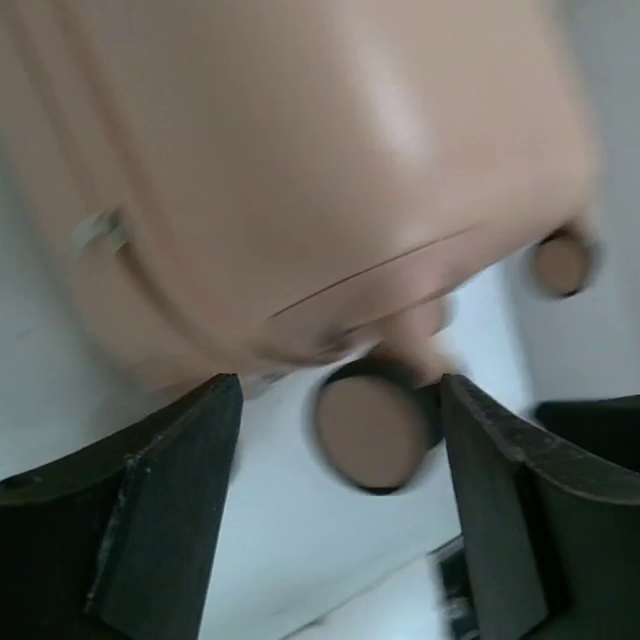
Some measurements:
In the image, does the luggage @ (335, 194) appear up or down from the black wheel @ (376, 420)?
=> up
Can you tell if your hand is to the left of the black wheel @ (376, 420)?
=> yes
